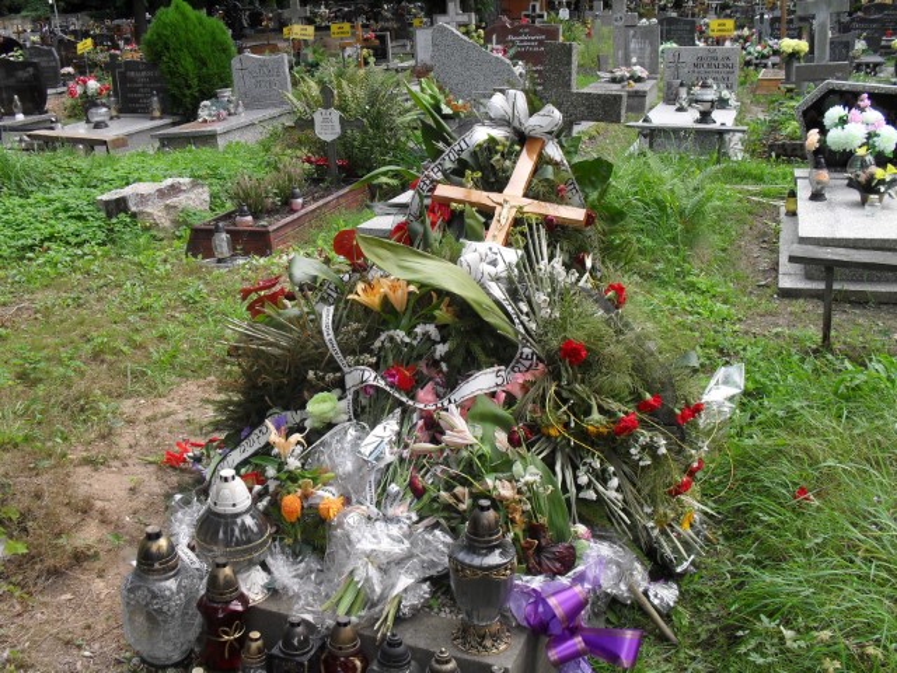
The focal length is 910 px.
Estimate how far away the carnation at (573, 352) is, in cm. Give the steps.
Endpoints: (559, 352), (587, 353)
True size ≈ 8.8 cm
Size in the image = √((587 - 559)² + (353 - 352)²) = 28 px
Depth = focal length · true size / size in the image = 910 · 8.8 / 28 = 286.0 cm
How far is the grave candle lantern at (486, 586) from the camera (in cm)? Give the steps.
Endpoints: (483, 498), (483, 655)
True size ≈ 31.6 cm
Size in the image = 655 - 498 = 157 px
Depth = focal length · true size / size in the image = 910 · 31.6 / 157 = 183.2 cm
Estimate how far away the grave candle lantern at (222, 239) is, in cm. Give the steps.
Endpoints: (217, 221), (225, 261)
True size ≈ 25.2 cm
Size in the image = √((225 - 217)² + (261 - 221)²) = 41 px
Depth = focal length · true size / size in the image = 910 · 25.2 / 41 = 559.3 cm
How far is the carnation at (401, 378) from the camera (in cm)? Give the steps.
Endpoints: (383, 376), (416, 376)
True size ≈ 9.0 cm
Size in the image = 416 - 383 = 33 px
Depth = focal length · true size / size in the image = 910 · 9.0 / 33 = 248.2 cm
